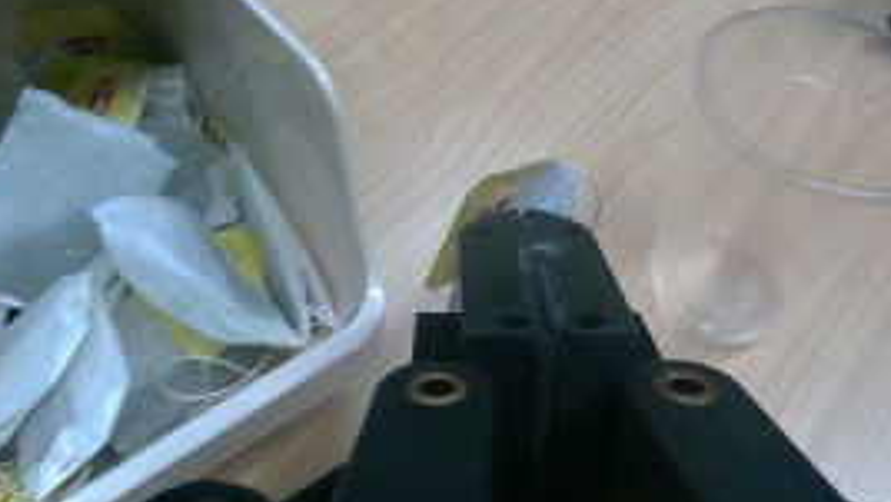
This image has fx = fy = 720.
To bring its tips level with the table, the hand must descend 4.7 in.
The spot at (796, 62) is 3.1 in above the table.
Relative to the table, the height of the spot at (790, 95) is 2.7 in.
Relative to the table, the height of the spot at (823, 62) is 3.2 in.
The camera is 8.4 in above the table.
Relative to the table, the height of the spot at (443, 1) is 0.0 in.
